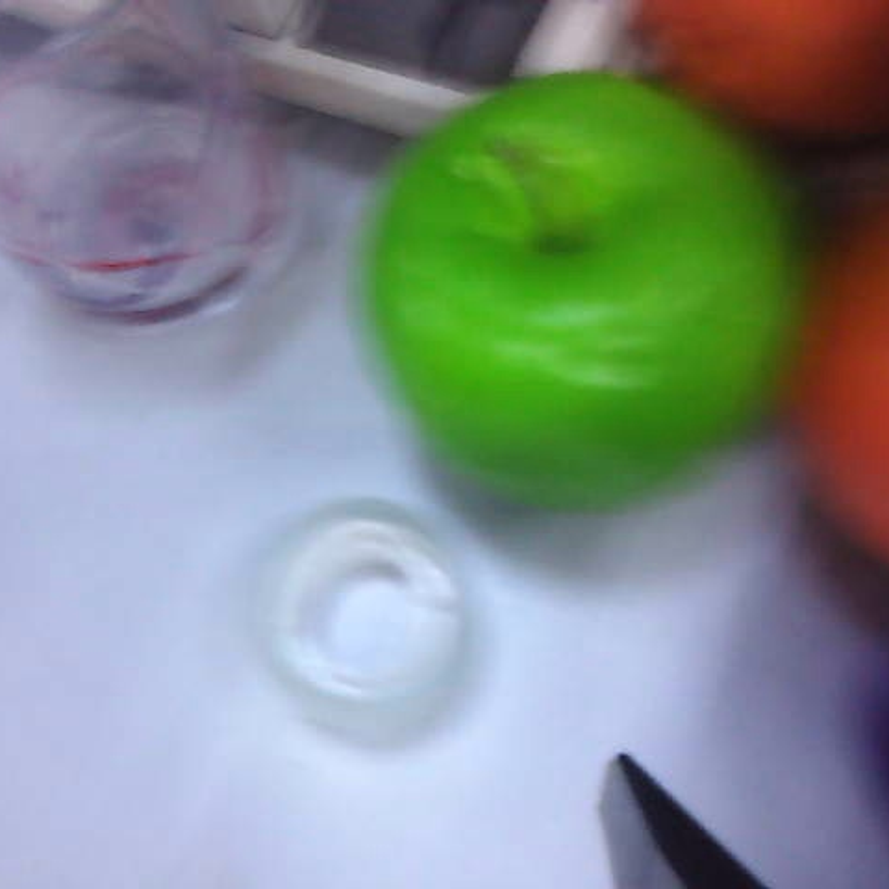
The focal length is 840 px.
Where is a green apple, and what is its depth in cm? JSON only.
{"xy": [582, 249], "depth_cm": 13.6}
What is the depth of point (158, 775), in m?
0.182
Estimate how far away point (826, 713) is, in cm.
16.4
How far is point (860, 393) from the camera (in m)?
0.134
